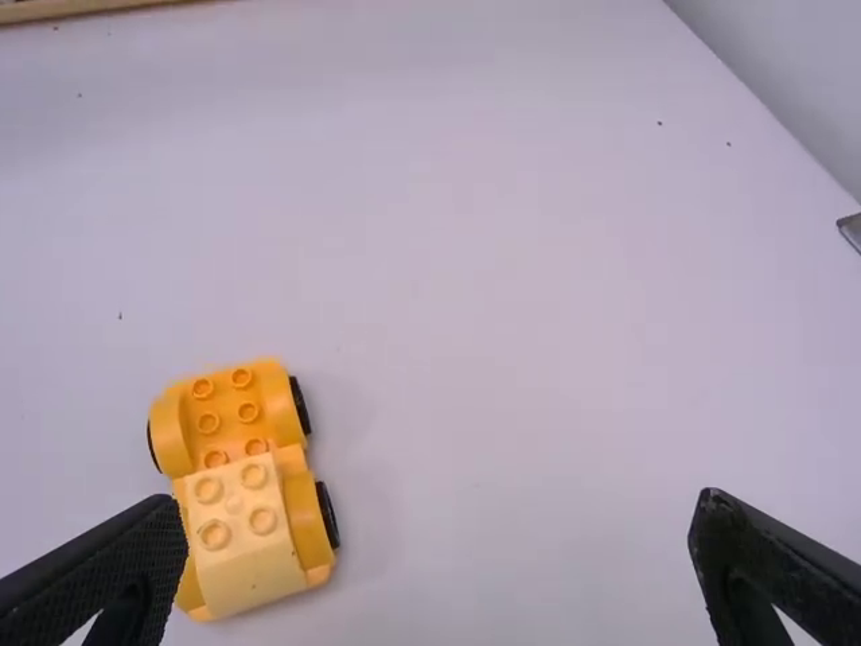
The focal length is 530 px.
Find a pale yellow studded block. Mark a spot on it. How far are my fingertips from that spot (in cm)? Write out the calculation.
Where the fingertips would meet: at (436, 522), depth ~ 9.5 cm
Pale yellow studded block: at (241, 529), depth ~ 17.7 cm
Forward = object depth - fingertip depth = 17.7 - 9.5 = 8.2 cm
Right of the fingertips ~ -6.5 cm
Down from the fingertips ~ 3.3 cm
Straight-line distance = sqrt(forward**2 + right**2 + down**2) = sqrt(8.2**2 + (-6.5)**2 + 3.3**2) = 11.0 cm
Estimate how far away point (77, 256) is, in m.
0.271
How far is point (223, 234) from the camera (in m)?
0.284
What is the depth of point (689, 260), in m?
0.302
